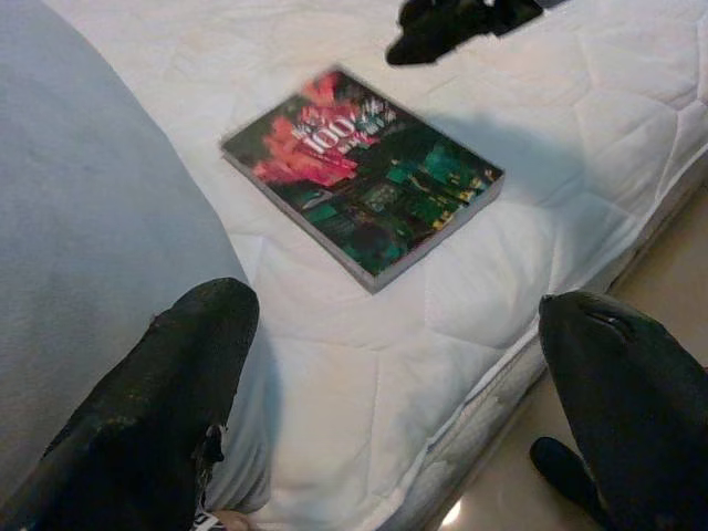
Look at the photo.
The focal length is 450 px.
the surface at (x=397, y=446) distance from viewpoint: 30.3 cm
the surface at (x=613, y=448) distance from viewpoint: 7.5 cm
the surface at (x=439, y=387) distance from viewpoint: 32.1 cm
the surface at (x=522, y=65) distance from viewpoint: 45.0 cm
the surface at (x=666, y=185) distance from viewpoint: 43.7 cm
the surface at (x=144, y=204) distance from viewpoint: 19.6 cm
